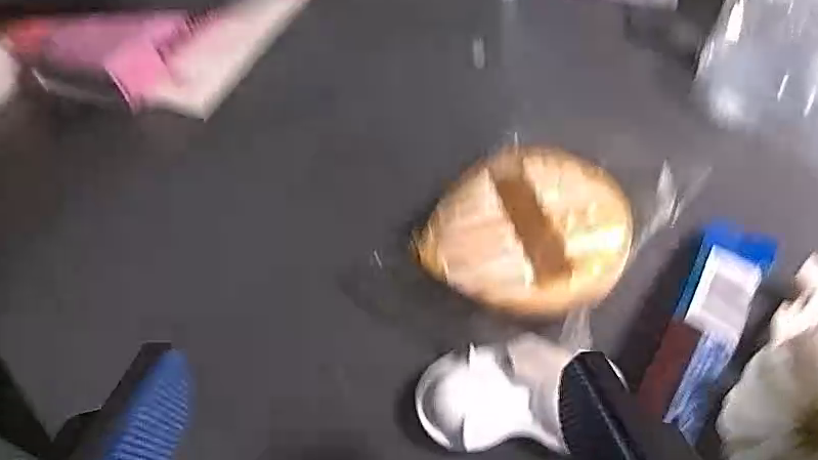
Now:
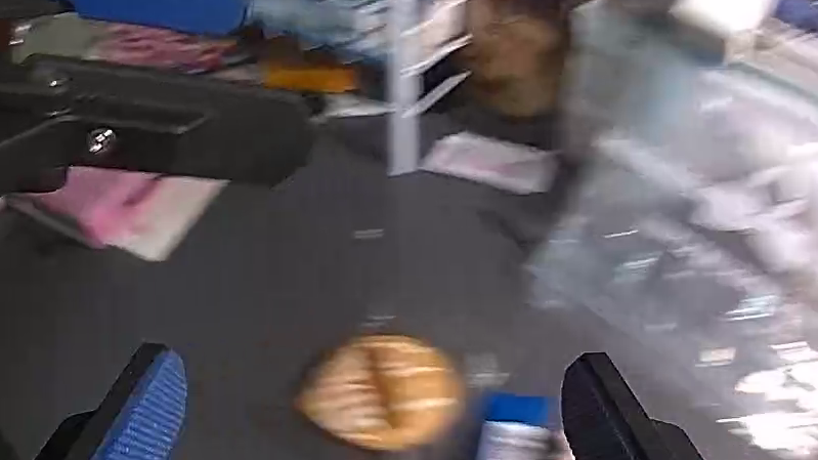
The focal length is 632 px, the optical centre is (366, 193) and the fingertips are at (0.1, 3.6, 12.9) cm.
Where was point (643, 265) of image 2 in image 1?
out of view
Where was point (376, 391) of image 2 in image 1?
[515, 232]
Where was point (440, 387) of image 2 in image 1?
[605, 220]
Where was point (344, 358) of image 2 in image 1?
[469, 190]
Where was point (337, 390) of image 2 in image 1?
[463, 234]
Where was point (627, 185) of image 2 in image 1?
out of view
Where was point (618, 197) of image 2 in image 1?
out of view
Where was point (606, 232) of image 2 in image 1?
[779, 21]
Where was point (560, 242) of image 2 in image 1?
[730, 37]
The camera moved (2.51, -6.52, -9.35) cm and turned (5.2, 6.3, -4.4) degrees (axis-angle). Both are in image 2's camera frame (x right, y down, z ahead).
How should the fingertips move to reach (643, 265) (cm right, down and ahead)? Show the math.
Match in image 1: out of view, so can't triangulate
Estimated depth ≈ 33.9 cm
Right of the camera ≈ 16.0 cm
Down from the camera ≈ 4.2 cm
Offset = (right, down, depth) - fingertips = (16.0, 4.2, 33.9) - (0.1, 3.6, 12.9) = (15.9, 0.6, 21.0) cm
Is that point where the fingertips would close? no
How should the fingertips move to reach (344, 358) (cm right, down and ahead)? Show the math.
Match in image 1: (469, 190)
Lens distortion: small
Corrected for the turn = (469, 190) rotated by (-5.2, -6.3, 4.4) degrees = (397, 252)
Parallax in y = 252 - 358 = -106 px
Pixels from centre = 252 - 193 = 59 px
Depth = (focal length · move down - pixels from centre · move ahead) / parallax = (632 · (-6.52) - 59 · (-9.35)) / (-106) = (-4120.64 - (-551.65)) / (-106) = -3568.99 / (-106) = 33.7 cm
Right of the camera ≈ -1.2 cm
Down from the camera ≈ 9.0 cm
Offset = (right, down, depth) - fingertips = (-1.2, 9.0, 33.7) - (0.1, 3.6, 12.9) = (-1.3, 5.4, 20.8) cm
Is that point where the fingertips would close? no
